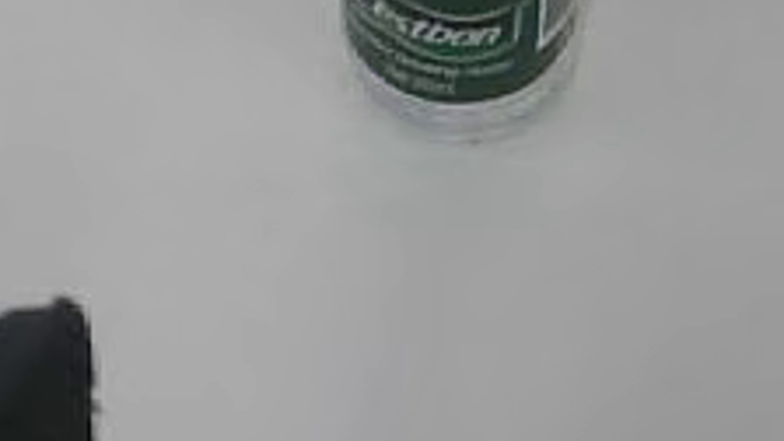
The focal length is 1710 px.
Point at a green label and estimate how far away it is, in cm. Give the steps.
Pixel: (442, 36)
Opposite edges: (345, 5), (576, 12)
Span in the image = √((576 − 345)² + (12 − 5)²) = 231 px
Real span ≈ 5.2 cm
Distance = focal length × real span / span in the image = 1710 × 5.2 / 231 = 38.5 cm
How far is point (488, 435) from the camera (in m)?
0.382
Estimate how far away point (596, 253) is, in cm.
40.9
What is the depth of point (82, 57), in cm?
43.5
